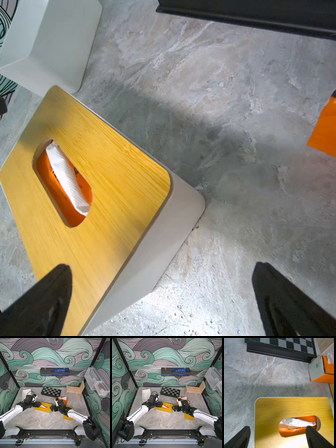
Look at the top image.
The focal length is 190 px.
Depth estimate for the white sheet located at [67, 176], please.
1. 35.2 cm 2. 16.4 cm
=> 2
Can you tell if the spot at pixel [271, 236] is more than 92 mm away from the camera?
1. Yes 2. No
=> 1
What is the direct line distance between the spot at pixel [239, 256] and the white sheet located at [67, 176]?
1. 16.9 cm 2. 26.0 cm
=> 1
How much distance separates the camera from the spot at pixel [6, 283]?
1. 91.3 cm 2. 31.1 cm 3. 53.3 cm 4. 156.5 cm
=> 2
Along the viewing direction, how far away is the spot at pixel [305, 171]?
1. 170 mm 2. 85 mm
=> 1
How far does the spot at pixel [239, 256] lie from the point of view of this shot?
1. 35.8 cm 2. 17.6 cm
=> 2
